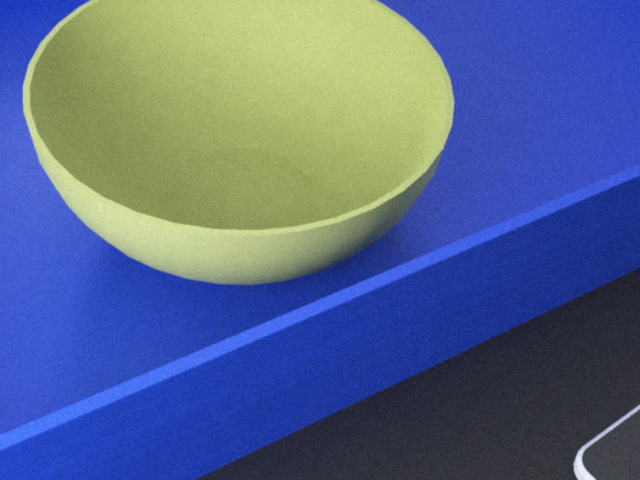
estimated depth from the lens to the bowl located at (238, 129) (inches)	23.6
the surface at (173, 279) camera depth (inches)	20.9
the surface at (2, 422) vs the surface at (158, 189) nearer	surface at (2, 422)
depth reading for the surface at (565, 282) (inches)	20.7
